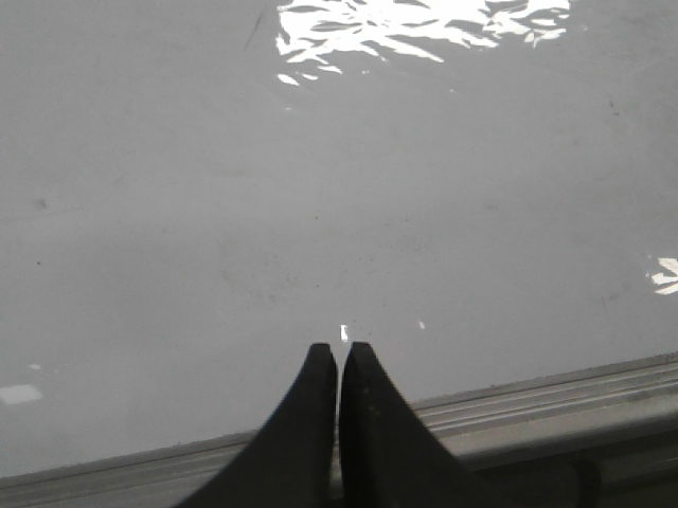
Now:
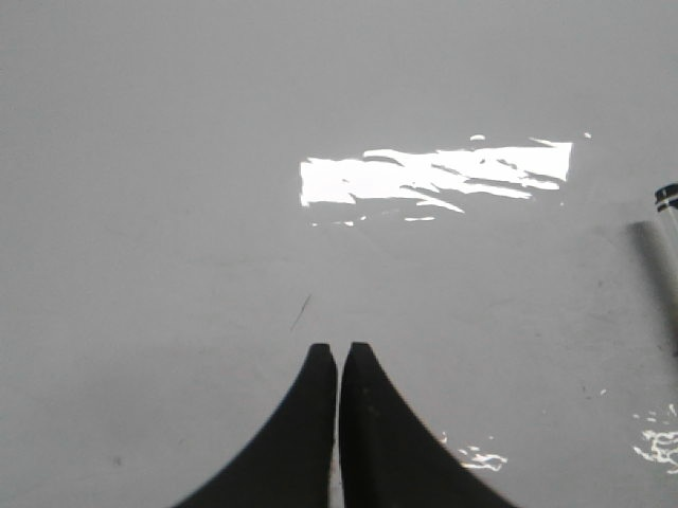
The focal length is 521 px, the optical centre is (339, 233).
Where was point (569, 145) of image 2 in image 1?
out of view
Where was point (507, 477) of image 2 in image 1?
[517, 207]
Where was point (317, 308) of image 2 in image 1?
[278, 23]
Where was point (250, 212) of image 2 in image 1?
out of view
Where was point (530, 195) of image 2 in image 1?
out of view
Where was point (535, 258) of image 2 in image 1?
out of view
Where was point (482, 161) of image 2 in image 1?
out of view
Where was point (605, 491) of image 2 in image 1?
[634, 217]
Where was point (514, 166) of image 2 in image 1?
out of view
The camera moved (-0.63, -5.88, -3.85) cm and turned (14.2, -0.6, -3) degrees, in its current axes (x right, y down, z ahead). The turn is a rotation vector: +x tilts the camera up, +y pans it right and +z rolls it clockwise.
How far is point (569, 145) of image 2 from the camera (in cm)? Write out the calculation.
Match in image 1: out of view, so can't triangulate
Depth ≈ 26.2 cm
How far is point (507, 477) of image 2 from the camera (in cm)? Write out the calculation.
Match in image 1: (517, 207)
Lens distortion: small
Corrected for the turn = (517, 207) rotated by (-14.2, 0.6, 3) degrees = (525, 347)
Disparity in y = 347 - 477 = -130 px
Pixels from centre = 347 - 233 = 114 px
Depth = (focal length · move down - pixels from centre · move ahead) / disparity = (521 · (-5.88) - 114 · (-3.85)) / (-130) = (-3063.48 - (-438.9)) / (-130) = -2624.58 / (-130) = 20.2 cm
